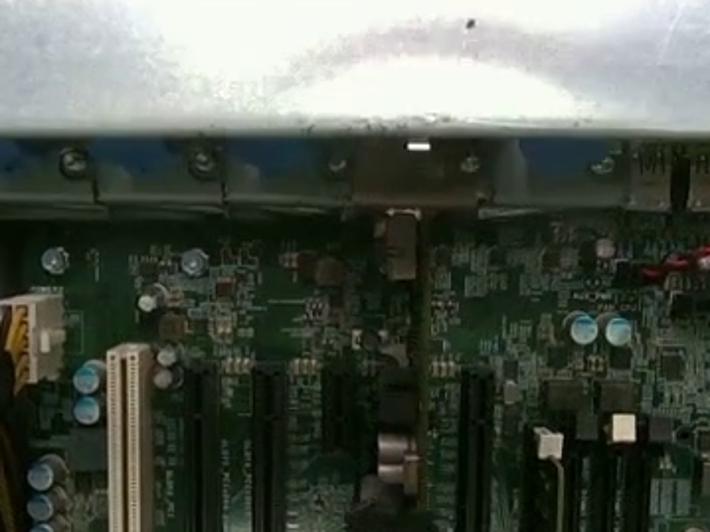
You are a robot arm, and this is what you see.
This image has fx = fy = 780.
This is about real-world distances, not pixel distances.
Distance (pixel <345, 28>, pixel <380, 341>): 158 mm
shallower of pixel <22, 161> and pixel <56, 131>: pixel <56, 131>
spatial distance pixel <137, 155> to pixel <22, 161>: 18 mm
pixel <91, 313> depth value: 231 mm
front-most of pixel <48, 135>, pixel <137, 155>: pixel <48, 135>
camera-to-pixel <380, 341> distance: 230 mm
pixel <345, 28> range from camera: 79 mm
